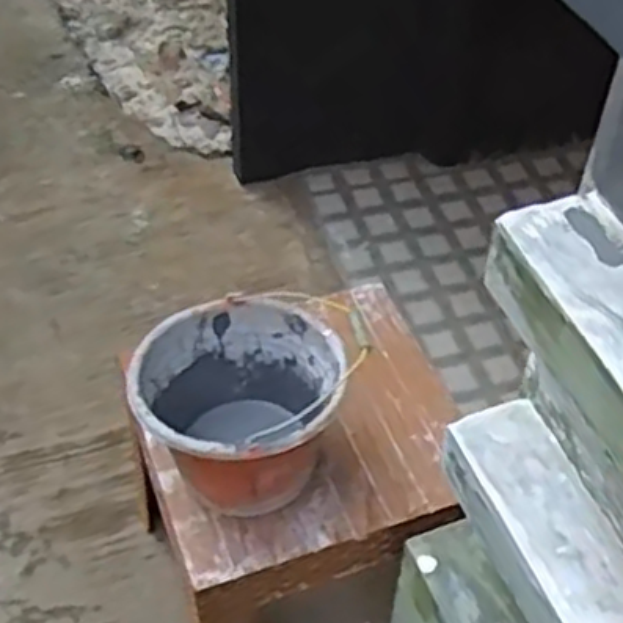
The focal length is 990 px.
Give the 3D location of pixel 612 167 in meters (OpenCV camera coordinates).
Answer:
(0.236, -0.113, 0.769)

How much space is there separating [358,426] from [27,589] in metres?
0.729

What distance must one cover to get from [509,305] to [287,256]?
5.294 ft

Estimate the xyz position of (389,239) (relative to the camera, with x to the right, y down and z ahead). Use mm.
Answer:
(192, -176, 2413)

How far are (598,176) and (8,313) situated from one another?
1683 mm

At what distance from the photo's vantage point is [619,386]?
2.201ft

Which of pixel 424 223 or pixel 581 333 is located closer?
pixel 581 333

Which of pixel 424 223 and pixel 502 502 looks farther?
pixel 424 223

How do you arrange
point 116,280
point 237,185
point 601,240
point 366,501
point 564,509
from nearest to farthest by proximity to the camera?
point 601,240
point 564,509
point 366,501
point 116,280
point 237,185

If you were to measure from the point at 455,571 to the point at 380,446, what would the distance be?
289mm

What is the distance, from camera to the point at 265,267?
2.375 meters

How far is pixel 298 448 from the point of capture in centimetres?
123.9

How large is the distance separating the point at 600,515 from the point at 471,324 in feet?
4.312

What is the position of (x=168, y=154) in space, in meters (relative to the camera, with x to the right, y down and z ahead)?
(-0.390, -0.429, 2.727)

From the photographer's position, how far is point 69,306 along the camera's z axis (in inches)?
88.44

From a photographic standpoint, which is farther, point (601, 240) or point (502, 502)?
point (502, 502)

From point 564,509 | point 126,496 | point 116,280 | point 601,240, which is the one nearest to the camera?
point 601,240

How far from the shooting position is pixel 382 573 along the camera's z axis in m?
1.746

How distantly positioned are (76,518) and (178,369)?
2.039ft

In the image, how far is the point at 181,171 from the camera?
265.9cm

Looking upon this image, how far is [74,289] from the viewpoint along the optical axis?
227.0 centimetres

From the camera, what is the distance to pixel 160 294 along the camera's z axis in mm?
2324

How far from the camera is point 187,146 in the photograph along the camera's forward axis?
2834mm
